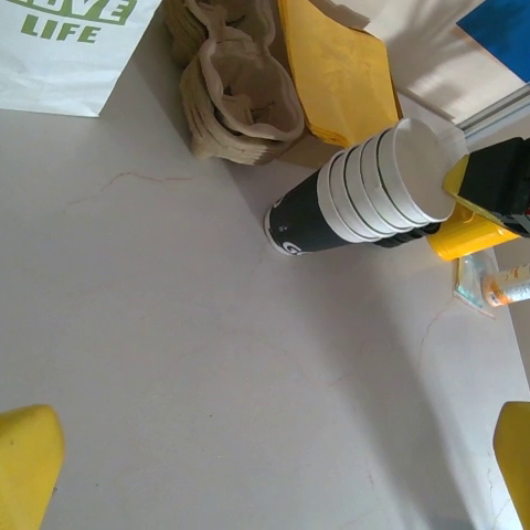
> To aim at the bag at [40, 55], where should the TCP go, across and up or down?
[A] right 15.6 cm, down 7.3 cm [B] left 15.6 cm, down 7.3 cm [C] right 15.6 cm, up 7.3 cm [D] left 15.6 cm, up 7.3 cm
[D]
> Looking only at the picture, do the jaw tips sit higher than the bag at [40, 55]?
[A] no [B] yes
[A]
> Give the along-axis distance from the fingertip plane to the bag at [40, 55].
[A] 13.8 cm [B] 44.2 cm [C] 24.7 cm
[C]
